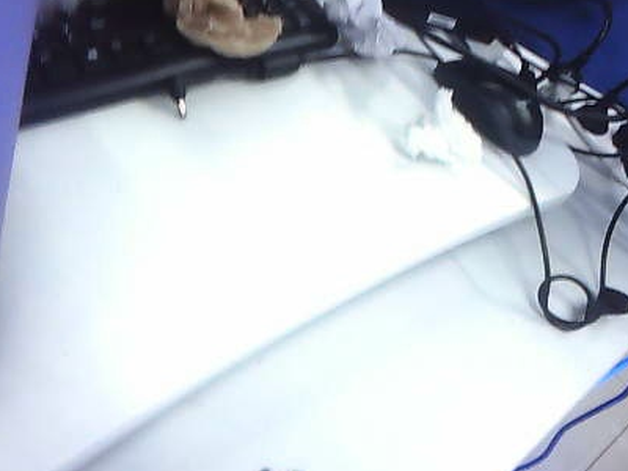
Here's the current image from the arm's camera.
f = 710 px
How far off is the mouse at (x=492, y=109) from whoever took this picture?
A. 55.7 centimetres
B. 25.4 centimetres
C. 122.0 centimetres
A
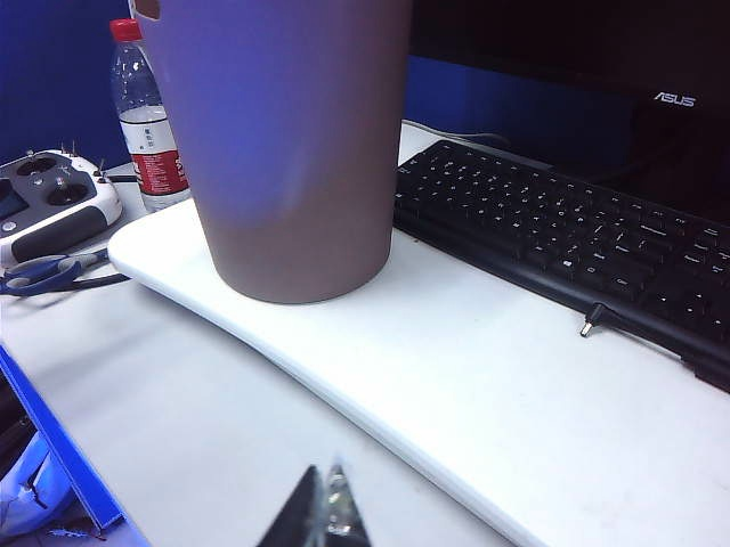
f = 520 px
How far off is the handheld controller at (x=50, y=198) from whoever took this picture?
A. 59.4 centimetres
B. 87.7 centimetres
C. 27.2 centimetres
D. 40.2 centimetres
A
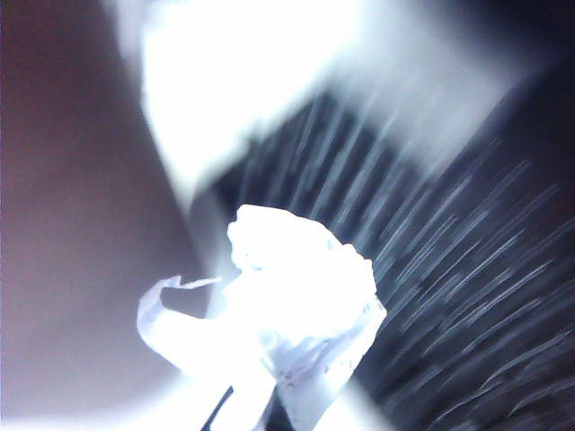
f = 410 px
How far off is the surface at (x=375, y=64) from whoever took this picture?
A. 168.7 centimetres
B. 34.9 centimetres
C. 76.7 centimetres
B
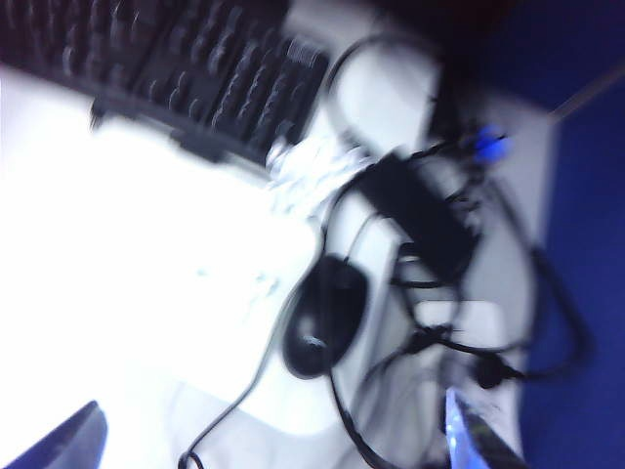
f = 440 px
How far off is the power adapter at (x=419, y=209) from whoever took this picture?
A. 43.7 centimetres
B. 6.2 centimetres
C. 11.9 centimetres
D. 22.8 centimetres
A
